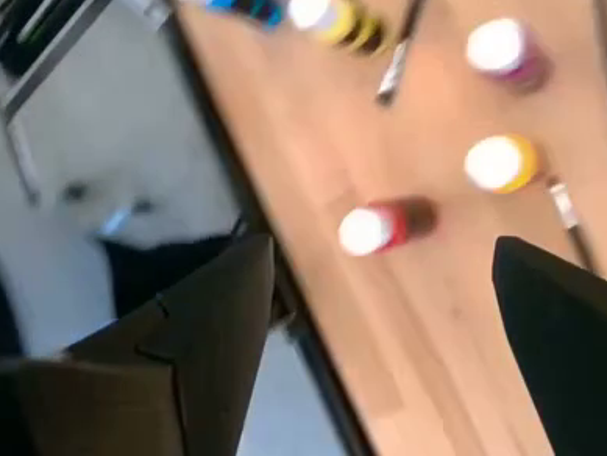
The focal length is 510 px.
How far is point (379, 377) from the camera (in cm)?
42.2
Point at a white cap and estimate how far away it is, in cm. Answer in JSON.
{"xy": [365, 227], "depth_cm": 31.4}
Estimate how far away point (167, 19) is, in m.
0.534
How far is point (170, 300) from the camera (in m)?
0.074
